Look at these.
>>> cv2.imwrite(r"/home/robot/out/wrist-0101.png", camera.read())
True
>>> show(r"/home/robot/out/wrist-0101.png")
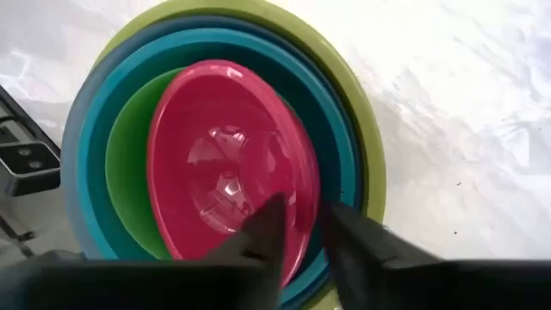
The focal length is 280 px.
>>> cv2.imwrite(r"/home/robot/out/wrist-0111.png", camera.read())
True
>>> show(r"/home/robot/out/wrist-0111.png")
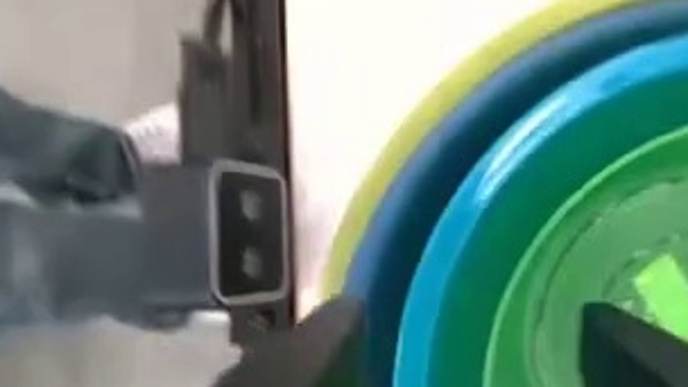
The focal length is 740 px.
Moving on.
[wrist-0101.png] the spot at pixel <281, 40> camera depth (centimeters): 11.7
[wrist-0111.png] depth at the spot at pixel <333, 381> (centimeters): 7.9
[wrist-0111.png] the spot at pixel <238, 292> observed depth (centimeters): 21.6
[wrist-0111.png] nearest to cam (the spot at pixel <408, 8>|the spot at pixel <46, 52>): spot at pixel <408, 8>
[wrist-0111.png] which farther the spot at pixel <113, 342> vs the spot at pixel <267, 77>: spot at pixel <113, 342>
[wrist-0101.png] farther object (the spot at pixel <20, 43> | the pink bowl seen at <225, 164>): spot at pixel <20, 43>
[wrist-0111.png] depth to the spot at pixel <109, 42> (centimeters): 124.5
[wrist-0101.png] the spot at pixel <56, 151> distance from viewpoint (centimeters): 28.6
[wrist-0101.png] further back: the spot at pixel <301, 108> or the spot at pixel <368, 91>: spot at pixel <368, 91>
